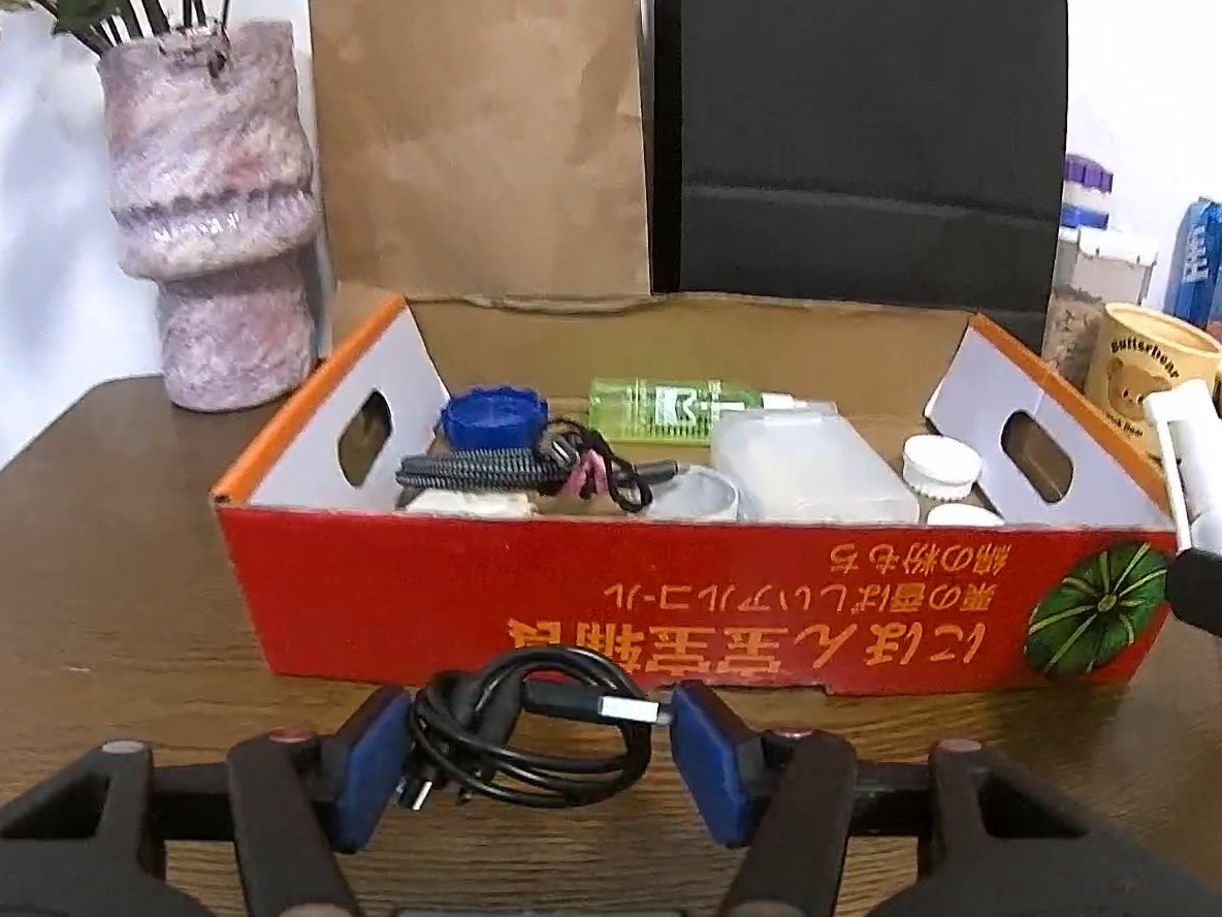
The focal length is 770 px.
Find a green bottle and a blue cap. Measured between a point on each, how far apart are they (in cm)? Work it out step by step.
Green bottle: at (657, 412), depth ≈ 37.7 cm
Blue cap: at (492, 417), depth ≈ 38.5 cm
Gap across the image ≈ 8.2 cm
Depth gap = 38.5 - 37.7 = 0.8 cm
Straight-line distance = sqrt(gap across the image^2 + depth gap^2) = sqrt(8.2^2 + 0.8^2) = 8.2 cm
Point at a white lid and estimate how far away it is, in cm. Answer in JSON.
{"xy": [941, 464], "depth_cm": 34.0}
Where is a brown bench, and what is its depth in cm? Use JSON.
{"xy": [33, 606], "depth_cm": 28.9}
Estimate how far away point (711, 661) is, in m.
0.23
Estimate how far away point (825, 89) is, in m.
0.36
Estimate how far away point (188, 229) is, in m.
0.39
